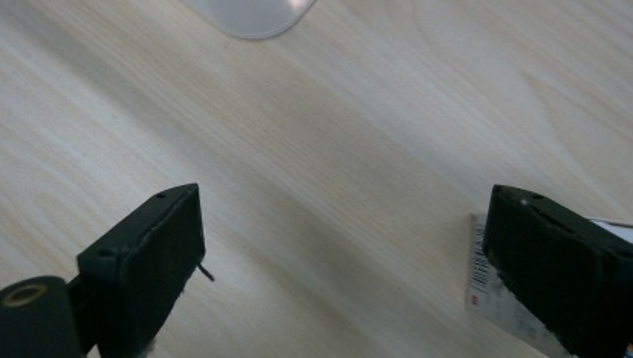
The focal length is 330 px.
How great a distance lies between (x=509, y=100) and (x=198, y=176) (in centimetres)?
15.9

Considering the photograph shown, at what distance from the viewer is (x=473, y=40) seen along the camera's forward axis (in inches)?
6.67

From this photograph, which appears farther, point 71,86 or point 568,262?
point 71,86

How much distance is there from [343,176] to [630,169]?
0.479 ft

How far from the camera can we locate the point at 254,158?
0.523 ft

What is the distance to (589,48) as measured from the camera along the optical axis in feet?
0.56

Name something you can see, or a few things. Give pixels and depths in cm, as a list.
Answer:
- box (251,11): 16.5 cm
- white barcode label (479,277): 15.6 cm

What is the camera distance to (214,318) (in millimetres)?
152

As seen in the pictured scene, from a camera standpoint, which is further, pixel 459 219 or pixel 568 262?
pixel 459 219

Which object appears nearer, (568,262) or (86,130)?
(568,262)

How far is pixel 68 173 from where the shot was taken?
0.15 meters

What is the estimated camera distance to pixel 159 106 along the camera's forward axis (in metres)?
0.16

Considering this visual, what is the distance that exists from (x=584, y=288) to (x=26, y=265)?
0.672 ft

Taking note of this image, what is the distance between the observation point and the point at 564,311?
0.226ft

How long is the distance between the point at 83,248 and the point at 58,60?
0.301 ft

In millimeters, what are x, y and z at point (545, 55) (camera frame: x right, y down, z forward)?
(118, -63, 170)

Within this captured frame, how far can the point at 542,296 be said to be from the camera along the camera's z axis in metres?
0.07

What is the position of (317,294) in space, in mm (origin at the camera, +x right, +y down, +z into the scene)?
(0, 54, 155)
